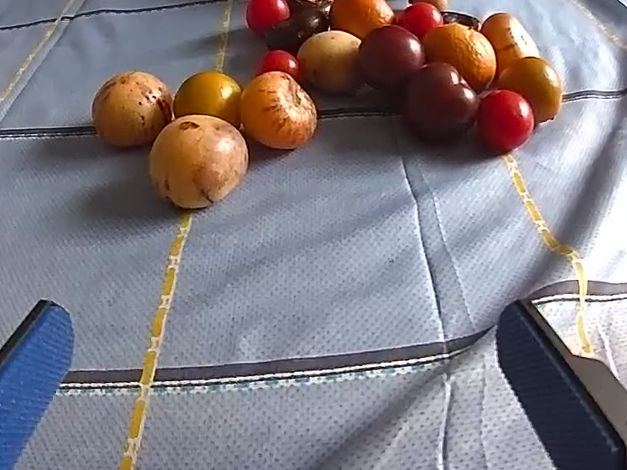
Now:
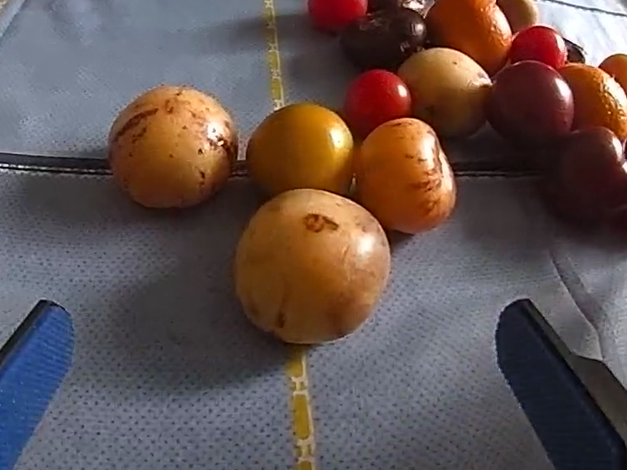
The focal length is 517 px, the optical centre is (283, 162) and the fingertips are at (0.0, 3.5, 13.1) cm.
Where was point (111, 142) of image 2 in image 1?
[92, 108]
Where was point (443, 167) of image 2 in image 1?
[301, 101]
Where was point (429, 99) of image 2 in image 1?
[314, 66]
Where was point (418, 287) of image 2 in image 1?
[284, 181]
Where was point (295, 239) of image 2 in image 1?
[172, 135]
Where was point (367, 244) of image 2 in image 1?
[223, 141]
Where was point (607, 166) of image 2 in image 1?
[442, 91]
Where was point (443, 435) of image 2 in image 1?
[265, 256]
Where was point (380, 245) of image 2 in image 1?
[237, 144]
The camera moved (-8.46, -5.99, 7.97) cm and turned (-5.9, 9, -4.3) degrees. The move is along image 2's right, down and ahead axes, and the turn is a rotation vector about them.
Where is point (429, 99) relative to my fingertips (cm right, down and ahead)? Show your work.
Match in image 1: (314, 66)
Lens distortion: small
With the camera's turn undone = (314, 66) rotated by (5.9, -9, 4.3) degrees = (242, 9)
Parallax in x = 242 - 429 = -187 px
Pixels from centre = 242 - 283 = -41 px
Depth = (focal length * move right - pixels from centre * move ahead) / parallax = (517 * (-8.46) - (-41) * 7.97) / (-187) = (-4373.82 - (-326.77)) / (-187) = -4047.05 / (-187) = 21.6 cm
Right of the camera ≈ 6.3 cm
Down from the camera ≈ -2.7 cm
Offset = (right, down, depth) - fingertips = (6.3, -2.7, 21.6) - (0.0, 3.5, 13.1) = (6.3, -6.2, 8.5) cm
Is that point where the fingertips would close? no
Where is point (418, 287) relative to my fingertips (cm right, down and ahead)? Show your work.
Match in image 1: (284, 181)
Lens distortion: small
With the camera's turn undone = (284, 181) rotated by (5.9, -9, 4.3) degrees = (203, 124)
Parallax in x = 203 - 418 = -215 px
Pixels from centre = 203 - 283 = -80 px
Depth = (focal length * move right - pixels from centre * move ahead) / parallax = (517 * (-8.46) - (-80) * 7.97) / (-215) = (-4373.82 - (-637.6)) / (-215) = -3736.22 / (-215) = 17.4 cm
Right of the camera ≈ 4.7 cm
Down from the camera ≈ 4.4 cm
Offset = (right, down, depth) - fingertips = (4.7, 4.4, 17.4) - (0.0, 3.5, 13.1) = (4.7, 0.9, 4.3) cm
Is that point where the fingertips would close? no
